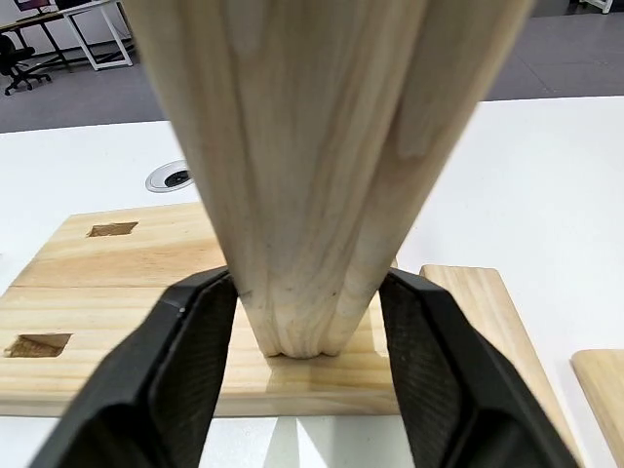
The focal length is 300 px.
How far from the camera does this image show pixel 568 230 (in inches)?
7.35

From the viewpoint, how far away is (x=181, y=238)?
7.80 inches

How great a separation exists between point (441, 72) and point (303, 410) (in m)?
0.130

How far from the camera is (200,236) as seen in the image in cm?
19.7

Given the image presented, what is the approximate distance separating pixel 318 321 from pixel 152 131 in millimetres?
411

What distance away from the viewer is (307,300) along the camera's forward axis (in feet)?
0.267

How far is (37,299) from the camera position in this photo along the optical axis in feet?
0.565

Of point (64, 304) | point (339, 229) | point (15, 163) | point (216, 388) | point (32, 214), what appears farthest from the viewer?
point (15, 163)

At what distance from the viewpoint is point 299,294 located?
78 millimetres

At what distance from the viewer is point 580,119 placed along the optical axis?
0.275 meters

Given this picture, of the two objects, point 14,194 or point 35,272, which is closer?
point 35,272

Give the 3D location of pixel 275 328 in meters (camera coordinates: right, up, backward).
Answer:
(-0.012, -0.026, -0.102)

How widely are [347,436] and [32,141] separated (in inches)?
22.89

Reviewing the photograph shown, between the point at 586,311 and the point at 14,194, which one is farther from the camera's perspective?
the point at 14,194

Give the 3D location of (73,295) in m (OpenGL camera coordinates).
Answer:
(-0.137, -0.025, -0.171)

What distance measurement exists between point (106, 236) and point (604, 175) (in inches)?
14.35

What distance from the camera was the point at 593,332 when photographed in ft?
0.460

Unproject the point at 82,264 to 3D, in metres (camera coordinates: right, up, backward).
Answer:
(-0.146, -0.008, -0.189)

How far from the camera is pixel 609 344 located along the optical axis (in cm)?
13.5

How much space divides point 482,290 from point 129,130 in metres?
0.465

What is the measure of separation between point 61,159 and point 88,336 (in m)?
0.343

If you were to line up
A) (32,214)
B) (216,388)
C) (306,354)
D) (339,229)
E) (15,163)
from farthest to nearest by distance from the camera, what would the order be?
(15,163), (32,214), (306,354), (216,388), (339,229)
